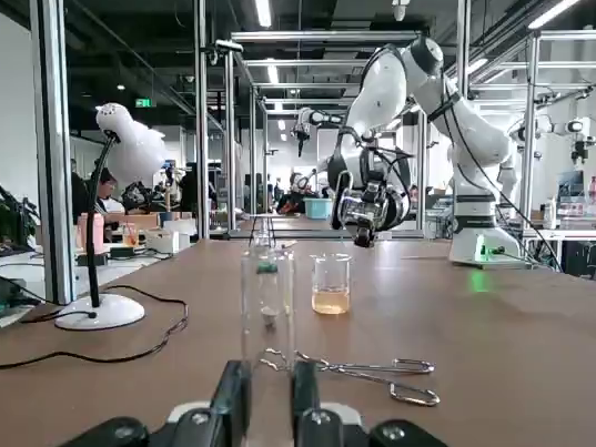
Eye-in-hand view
Going straight from the test tube at (269, 288) to pixel (403, 284) covers 0.901 metres.
Pixel (411, 74) is at a depth of 1.135 metres.
The distance from the camera to the test tube at (269, 288) is 0.139 metres.
Pixel (68, 224) has a depth from the camera of 0.799 metres.
The segment joining pixel (591, 230) and pixel (477, 242) has a length of 1.926 metres.
The estimated distance from pixel (68, 224) to pixel (411, 74) is 0.886 metres.
